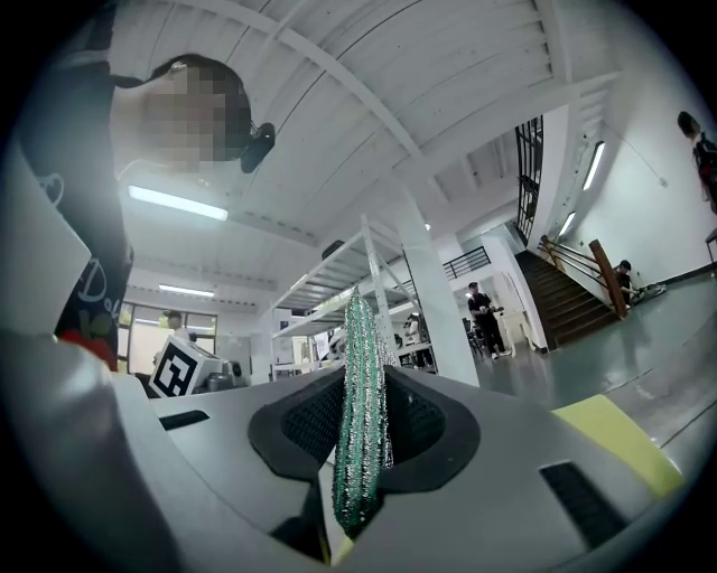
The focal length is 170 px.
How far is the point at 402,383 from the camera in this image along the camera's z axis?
0.081 metres

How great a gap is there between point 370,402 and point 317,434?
0.031 meters

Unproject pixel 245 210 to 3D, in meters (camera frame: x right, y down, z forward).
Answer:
(-1.585, -0.987, 1.846)

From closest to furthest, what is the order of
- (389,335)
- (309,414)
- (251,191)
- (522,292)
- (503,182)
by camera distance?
(309,414) < (389,335) < (251,191) < (522,292) < (503,182)

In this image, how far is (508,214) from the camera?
463.4 cm

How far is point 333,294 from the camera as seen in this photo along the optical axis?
219.4cm

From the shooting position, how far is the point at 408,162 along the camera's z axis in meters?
1.633

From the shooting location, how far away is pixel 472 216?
16.986 feet

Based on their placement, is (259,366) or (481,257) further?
(481,257)

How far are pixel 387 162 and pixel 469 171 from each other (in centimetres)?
452.0

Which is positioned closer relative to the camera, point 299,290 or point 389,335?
point 389,335

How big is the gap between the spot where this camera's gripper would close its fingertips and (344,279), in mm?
1739

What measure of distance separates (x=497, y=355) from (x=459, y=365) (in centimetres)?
267.6

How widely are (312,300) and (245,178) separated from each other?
171.9 cm

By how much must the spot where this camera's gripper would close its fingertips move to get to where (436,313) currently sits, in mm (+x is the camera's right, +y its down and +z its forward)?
(524, 156, 1083)

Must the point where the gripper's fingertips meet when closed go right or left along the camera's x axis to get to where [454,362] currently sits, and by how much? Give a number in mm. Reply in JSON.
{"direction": "right", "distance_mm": 625}

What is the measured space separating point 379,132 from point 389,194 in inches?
25.92

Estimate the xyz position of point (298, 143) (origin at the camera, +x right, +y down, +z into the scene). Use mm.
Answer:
(-661, -1388, 1298)

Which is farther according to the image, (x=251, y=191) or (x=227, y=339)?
(x=227, y=339)

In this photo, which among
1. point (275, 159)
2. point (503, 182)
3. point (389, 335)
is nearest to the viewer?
point (389, 335)

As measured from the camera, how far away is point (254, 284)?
3.535 m

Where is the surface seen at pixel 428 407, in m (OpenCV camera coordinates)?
(0.027, 0.054, 0.063)

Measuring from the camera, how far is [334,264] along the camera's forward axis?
59.51 inches

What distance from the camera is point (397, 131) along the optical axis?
4.013 feet

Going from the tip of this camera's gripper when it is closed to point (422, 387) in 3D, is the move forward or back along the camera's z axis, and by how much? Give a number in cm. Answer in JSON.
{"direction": "back", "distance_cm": 3.2}

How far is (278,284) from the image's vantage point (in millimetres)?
3918

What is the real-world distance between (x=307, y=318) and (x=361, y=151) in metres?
1.795
